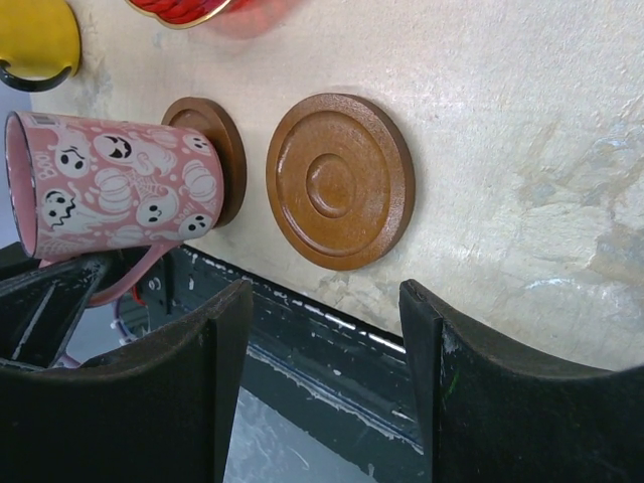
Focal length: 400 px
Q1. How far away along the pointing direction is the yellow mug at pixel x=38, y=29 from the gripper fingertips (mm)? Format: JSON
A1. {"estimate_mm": 331}

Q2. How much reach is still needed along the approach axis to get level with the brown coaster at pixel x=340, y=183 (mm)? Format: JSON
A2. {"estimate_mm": 103}

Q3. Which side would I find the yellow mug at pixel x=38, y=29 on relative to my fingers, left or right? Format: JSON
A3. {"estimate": "left"}

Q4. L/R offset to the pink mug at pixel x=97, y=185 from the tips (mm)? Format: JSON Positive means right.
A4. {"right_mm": -135}

